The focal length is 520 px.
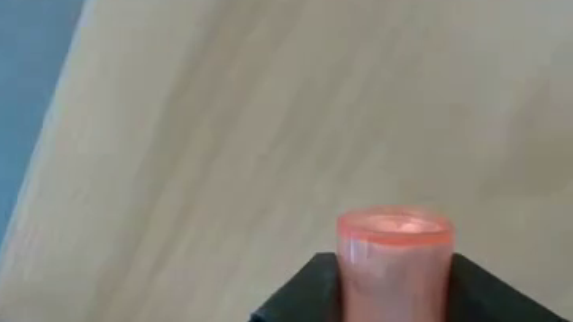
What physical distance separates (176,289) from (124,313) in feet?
0.063

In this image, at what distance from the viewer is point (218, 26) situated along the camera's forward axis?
0.139 metres

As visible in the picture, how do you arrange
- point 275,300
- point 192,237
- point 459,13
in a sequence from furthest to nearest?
point 192,237 → point 459,13 → point 275,300

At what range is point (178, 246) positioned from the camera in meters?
0.151

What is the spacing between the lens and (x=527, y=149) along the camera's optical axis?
0.401ft

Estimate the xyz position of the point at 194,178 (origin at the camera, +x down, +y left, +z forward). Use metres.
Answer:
(0.005, 0.025, 0.148)

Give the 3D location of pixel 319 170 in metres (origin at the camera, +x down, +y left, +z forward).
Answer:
(0.003, -0.009, 0.138)

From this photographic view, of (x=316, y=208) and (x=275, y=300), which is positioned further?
(x=316, y=208)

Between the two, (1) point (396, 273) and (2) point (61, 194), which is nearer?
(1) point (396, 273)

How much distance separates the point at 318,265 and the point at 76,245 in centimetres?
9.2

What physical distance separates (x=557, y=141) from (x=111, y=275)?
5.11 inches

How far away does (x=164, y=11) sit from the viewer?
0.142m

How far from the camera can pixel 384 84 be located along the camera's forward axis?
13.0cm

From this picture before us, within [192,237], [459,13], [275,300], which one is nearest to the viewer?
[275,300]

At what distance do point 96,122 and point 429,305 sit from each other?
10.7 centimetres

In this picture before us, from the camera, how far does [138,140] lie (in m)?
0.150

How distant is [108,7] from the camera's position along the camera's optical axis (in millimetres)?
146

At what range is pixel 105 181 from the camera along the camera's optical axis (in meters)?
0.154

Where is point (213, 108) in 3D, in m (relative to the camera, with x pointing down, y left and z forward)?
(-0.014, 0.019, 0.143)

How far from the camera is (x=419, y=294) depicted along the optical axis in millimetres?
87

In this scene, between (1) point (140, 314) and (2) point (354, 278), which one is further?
(1) point (140, 314)

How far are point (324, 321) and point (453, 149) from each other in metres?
0.070
